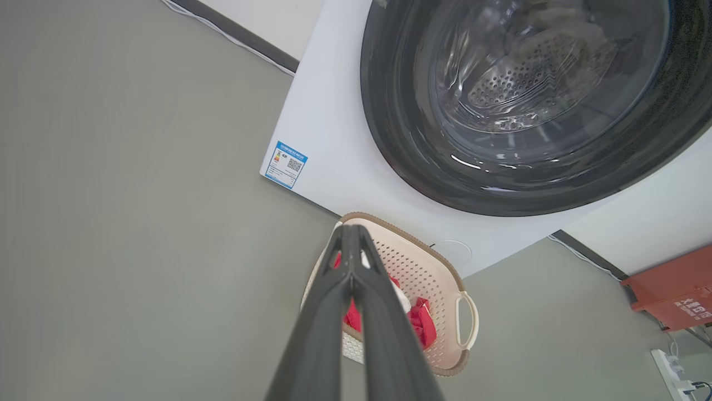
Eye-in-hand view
please estimate depth for the surface at <443, 354>
Options: 109.8 cm | 238.1 cm | 50.7 cm | 23.4 cm

50.7 cm

